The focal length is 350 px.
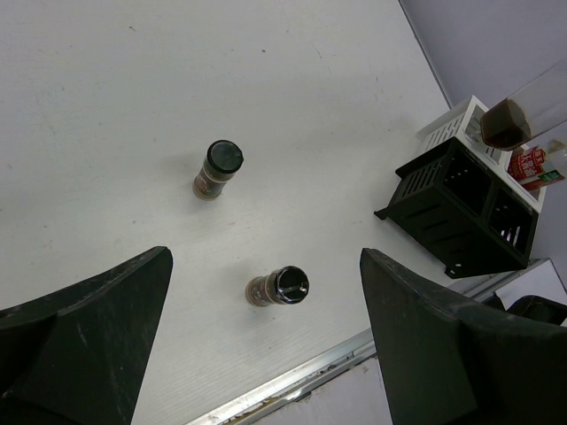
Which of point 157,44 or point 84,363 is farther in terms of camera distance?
point 157,44

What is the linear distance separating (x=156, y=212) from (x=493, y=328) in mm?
428

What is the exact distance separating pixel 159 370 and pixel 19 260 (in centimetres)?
19.6

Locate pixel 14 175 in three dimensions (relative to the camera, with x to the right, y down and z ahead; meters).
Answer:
(-0.301, -0.046, 0.395)

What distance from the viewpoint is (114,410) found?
0.10 meters

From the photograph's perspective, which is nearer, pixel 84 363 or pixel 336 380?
pixel 84 363

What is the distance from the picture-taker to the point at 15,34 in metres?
0.44

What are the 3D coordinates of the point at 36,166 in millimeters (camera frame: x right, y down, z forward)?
(-284, -59, 407)

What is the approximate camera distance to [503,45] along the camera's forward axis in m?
0.68

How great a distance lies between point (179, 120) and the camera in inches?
19.35

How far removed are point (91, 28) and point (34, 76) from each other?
0.355ft

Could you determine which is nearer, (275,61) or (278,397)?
(278,397)

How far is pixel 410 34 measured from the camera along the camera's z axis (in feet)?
2.49

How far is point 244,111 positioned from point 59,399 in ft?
1.65

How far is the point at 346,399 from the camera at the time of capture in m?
0.47

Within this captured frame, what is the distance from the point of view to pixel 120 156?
1.467ft

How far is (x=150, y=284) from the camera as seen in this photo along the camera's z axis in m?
0.12

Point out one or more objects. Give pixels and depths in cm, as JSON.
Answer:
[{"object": "red-white label", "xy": [529, 163], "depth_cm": 52.6}, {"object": "black open-topped box", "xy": [465, 213], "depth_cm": 47.2}]
